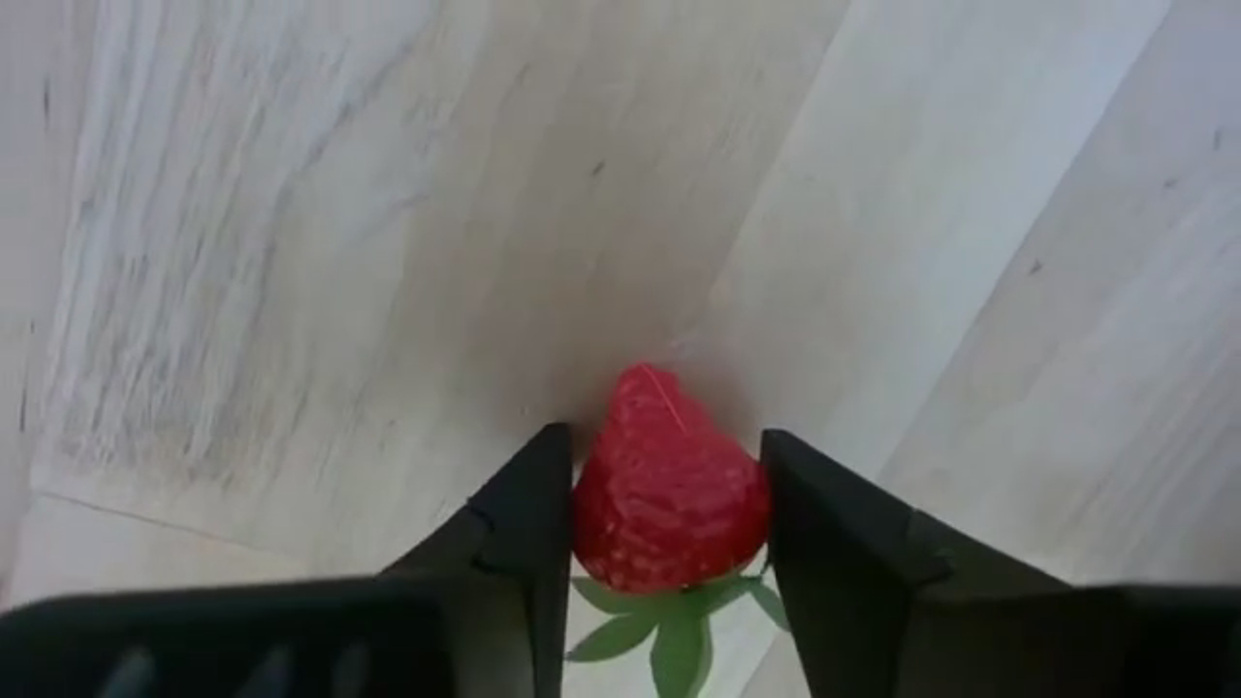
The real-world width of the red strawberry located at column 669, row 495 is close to 2.8 cm.
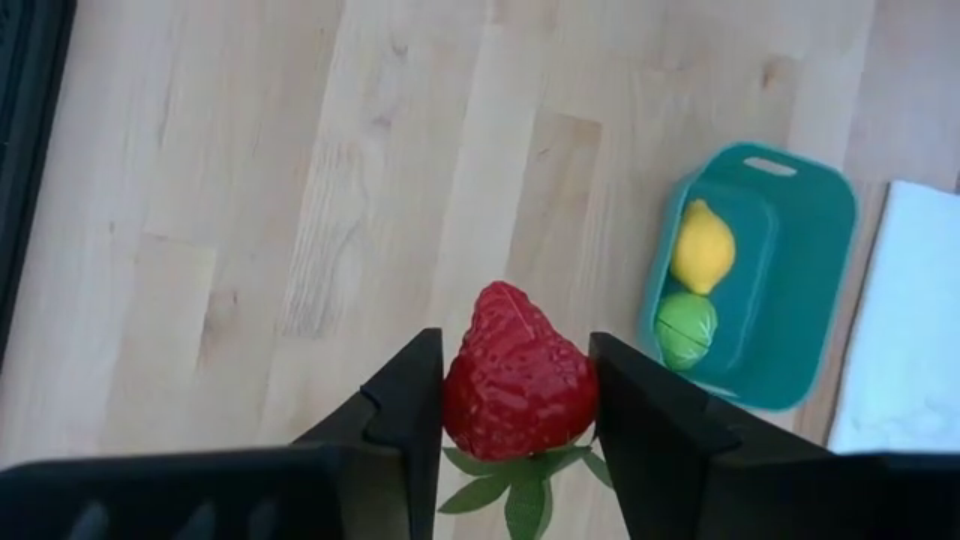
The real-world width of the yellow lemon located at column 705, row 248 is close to 3.7 cm.
